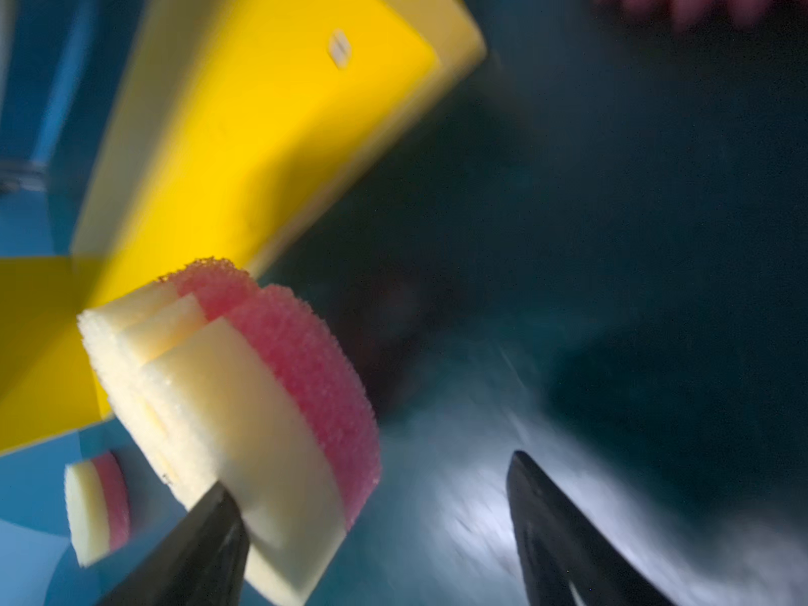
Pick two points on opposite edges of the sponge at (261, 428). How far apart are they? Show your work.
Physical span ≈ 8.1 cm
Endpoints: (158, 280), (341, 542)
Span in pixels = √((341 - 158)² + (542 - 280)²) = 320 px
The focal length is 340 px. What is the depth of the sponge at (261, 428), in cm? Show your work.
Distance from the camera = focal length × physical span / span in pixels = 340 × 8.1 / 320 = 8.6 cm
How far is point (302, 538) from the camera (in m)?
0.081
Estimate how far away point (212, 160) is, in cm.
20.1
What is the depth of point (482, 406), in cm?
12.1
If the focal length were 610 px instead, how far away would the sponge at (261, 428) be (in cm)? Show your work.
Distance from the camera = focal length × physical span / span in pixels = 610 × 8.1 / 320 = 15.4 cm
